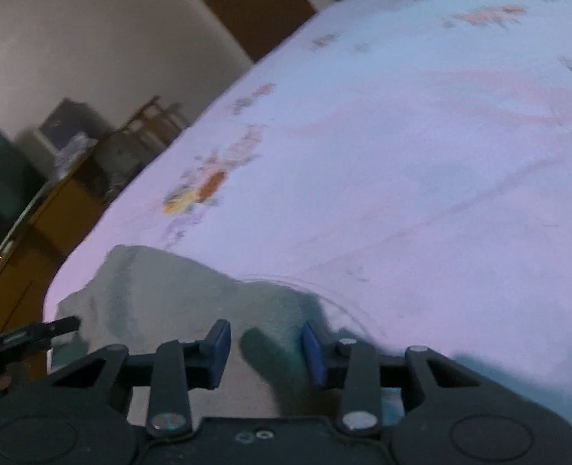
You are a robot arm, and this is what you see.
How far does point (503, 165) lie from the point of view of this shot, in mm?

172

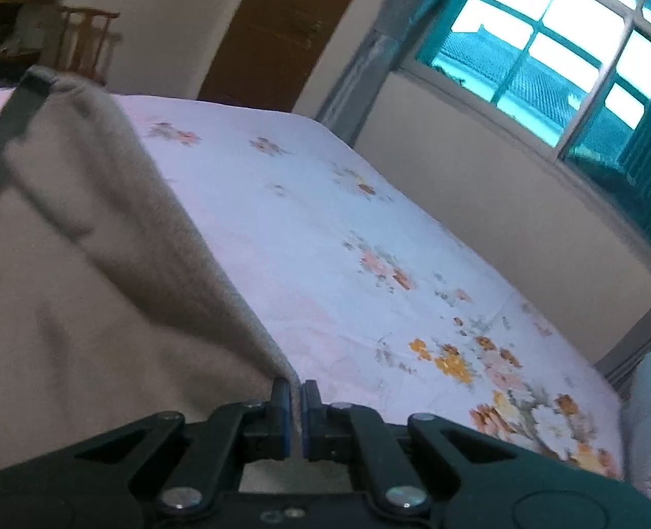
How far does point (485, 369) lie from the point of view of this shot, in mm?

549

